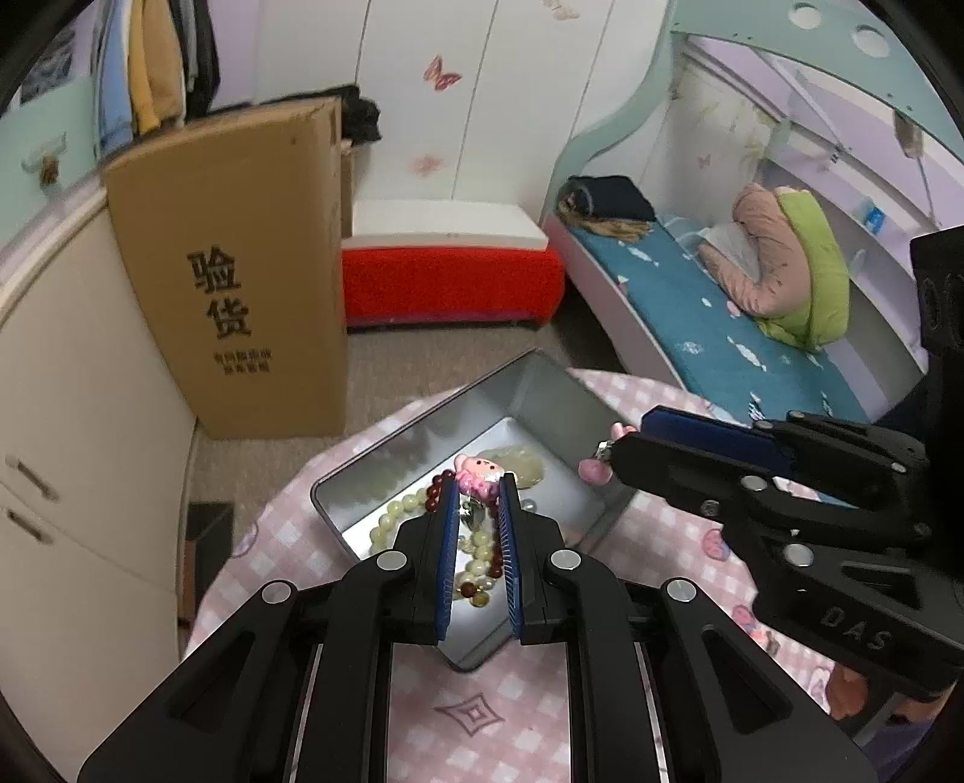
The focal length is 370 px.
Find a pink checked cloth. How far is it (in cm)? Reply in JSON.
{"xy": [493, 711], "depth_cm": 14.1}
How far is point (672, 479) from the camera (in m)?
0.094
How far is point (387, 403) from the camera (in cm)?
112.0
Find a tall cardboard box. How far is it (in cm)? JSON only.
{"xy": [226, 210], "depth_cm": 46.8}
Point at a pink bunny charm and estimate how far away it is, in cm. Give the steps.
Position in the image: (476, 477)
Endpoints: (469, 493), (482, 458)
Apparent size = √((482 - 469)² + (493 - 458)²) = 37 px
True size ≈ 1.4 cm
Distance from the camera = focal length · true size / apparent size = 370 · 1.4 / 37 = 14.0 cm
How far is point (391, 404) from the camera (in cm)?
112.3
